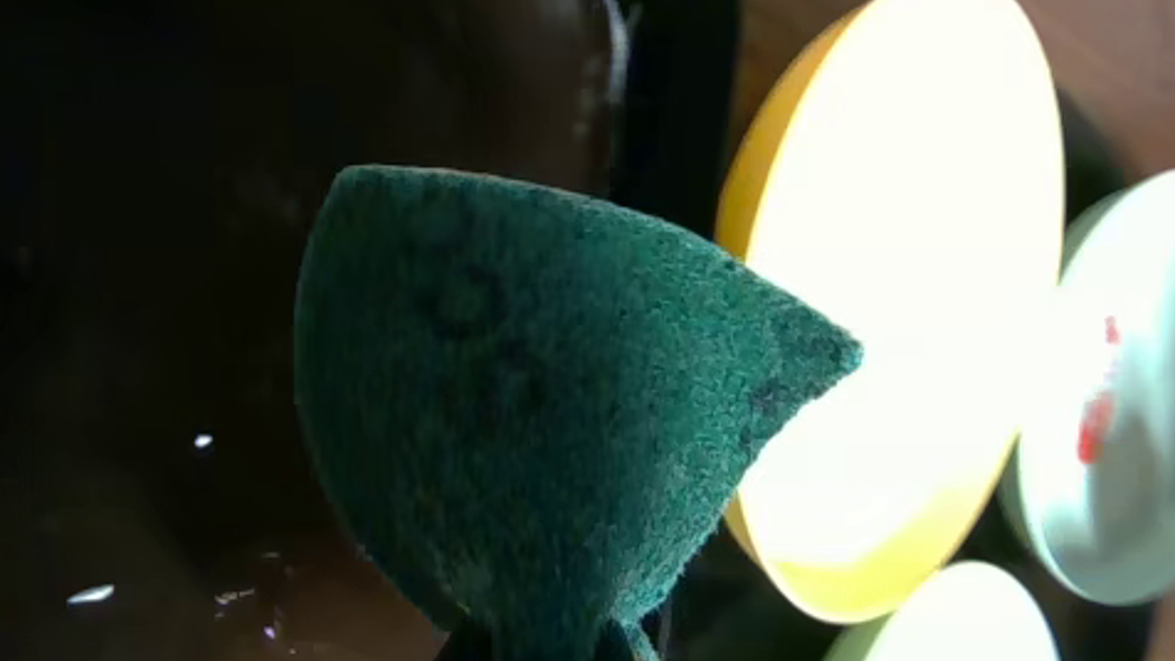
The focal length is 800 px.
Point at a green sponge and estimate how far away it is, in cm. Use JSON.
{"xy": [556, 366], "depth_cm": 8.7}
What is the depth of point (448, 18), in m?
0.180
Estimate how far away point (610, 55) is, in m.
0.204
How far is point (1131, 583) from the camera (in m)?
0.357
